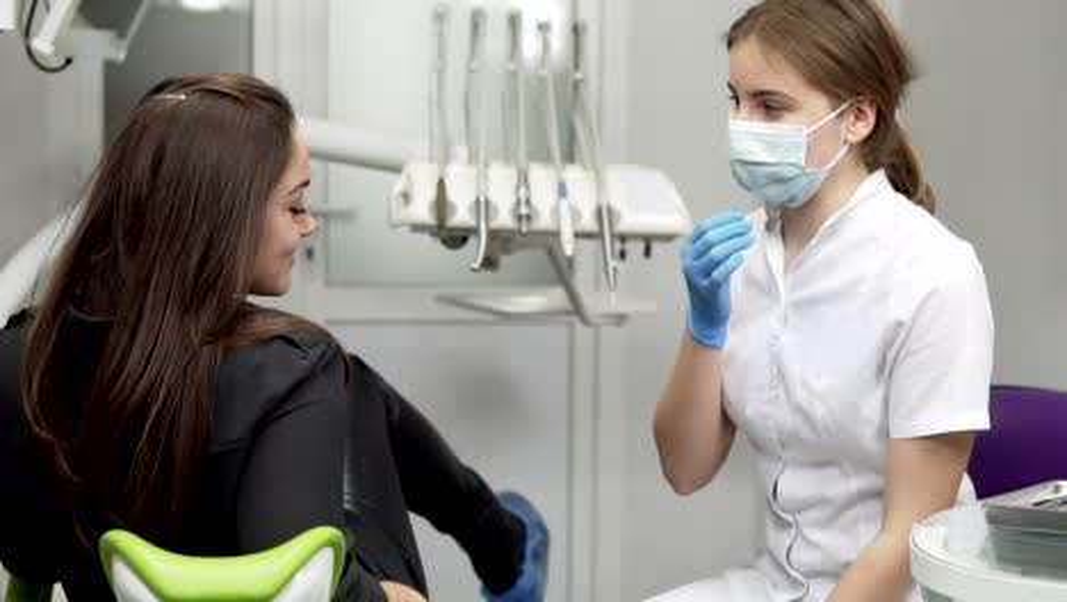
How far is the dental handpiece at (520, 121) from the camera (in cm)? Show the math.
Edge pixels: (517, 8), (524, 234)
Real size ~ 29.2 cm
Size in pixels = sqrt((524 - 517)**2 + (234 - 8)**2) = 226 px
Focal length ~ 2110 px
Depth = focal length * real size / size in pixels = 2110 * 29.2 / 226 = 272.6 cm
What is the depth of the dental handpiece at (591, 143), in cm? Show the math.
Edge pixels: (572, 27), (611, 298)
Real size ~ 38.0 cm
Size in pixels = sqrt((611 - 572)**2 + (298 - 27)**2) = 274 px
Depth = focal length * real size / size in pixels = 2110 * 38.0 / 274 = 292.6 cm
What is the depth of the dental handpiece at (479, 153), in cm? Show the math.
Edge pixels: (474, 8), (479, 271)
Real size ~ 39.2 cm
Size in pixels = sqrt((479 - 474)**2 + (271 - 8)**2) = 263 px
Depth = focal length * real size / size in pixels = 2110 * 39.2 / 263 = 314.5 cm
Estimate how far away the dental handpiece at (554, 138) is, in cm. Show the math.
Edge pixels: (542, 20), (569, 257)
Real size ~ 31.6 cm
Size in pixels = sqrt((569 - 542)**2 + (257 - 20)**2) = 239 px
Depth = focal length * real size / size in pixels = 2110 * 31.6 / 239 = 279.0 cm
